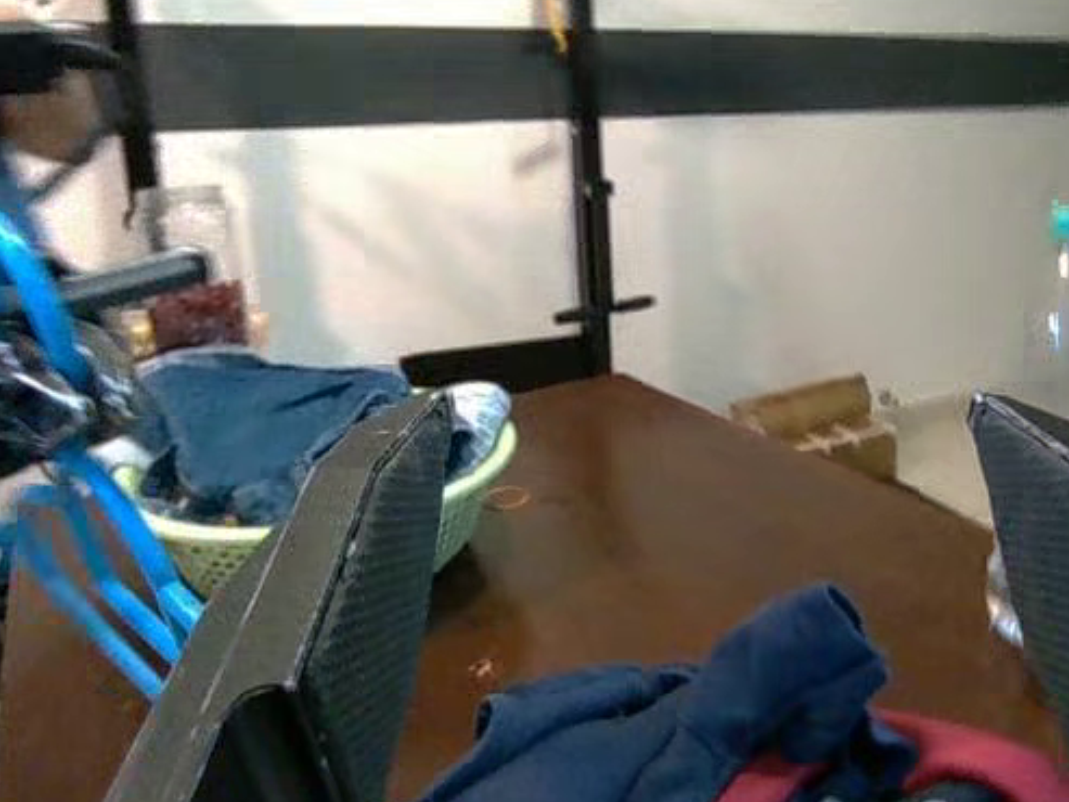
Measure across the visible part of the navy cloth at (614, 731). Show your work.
Actual span ≈ 14.8 cm
Endpoints: (465, 758), (883, 684)
Span in the image = √((883 − 465)² + (758 − 684)²) = 424 px
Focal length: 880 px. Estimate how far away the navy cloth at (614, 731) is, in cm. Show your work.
Depth = focal length × actual span ÷ span in the image = 880 × 14.8 ÷ 424 = 30.7 cm
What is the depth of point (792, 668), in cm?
29.9
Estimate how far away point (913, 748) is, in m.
0.30
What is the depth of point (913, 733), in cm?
31.4
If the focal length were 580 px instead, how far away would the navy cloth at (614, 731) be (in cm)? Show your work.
Depth = focal length × actual span ÷ span in the image = 580 × 14.8 ÷ 424 = 20.2 cm
